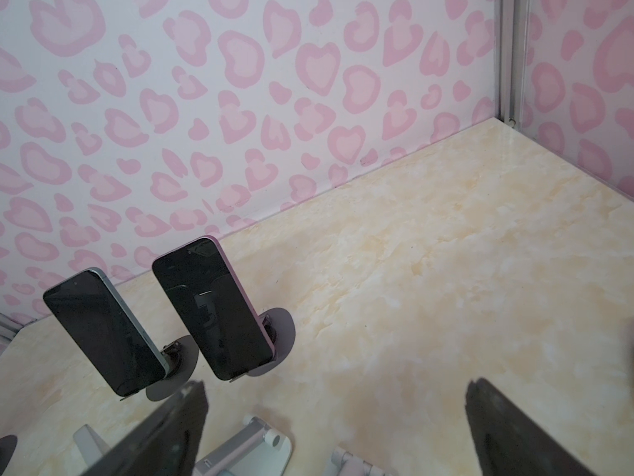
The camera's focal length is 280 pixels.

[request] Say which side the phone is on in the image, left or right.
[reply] left
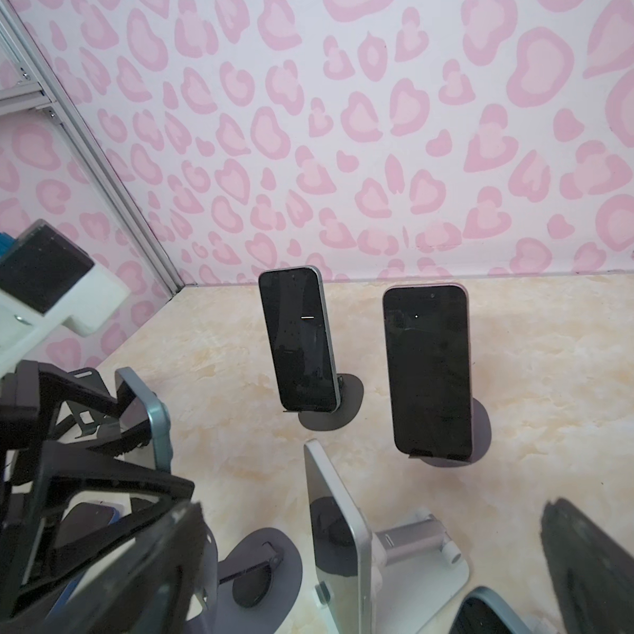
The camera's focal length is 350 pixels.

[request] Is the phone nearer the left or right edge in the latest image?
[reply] right
